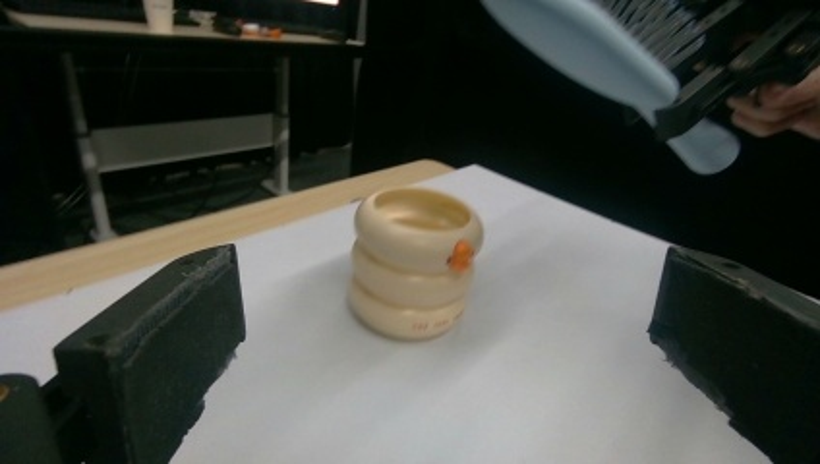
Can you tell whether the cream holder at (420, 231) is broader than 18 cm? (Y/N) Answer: N.
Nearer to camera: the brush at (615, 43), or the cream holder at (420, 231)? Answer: The brush, by the look of it.
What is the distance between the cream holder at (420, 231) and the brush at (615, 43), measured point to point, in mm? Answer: My estimate is 170 mm.
